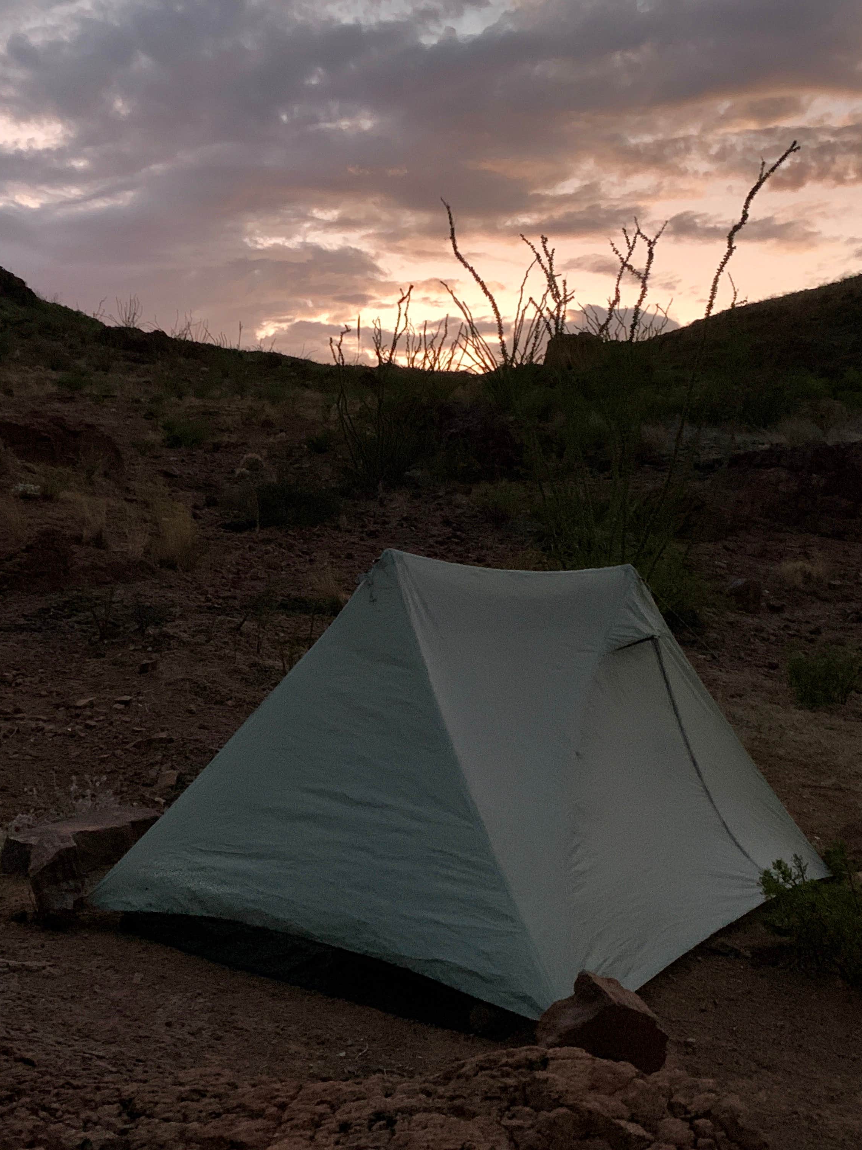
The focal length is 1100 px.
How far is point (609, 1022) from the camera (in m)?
3.104
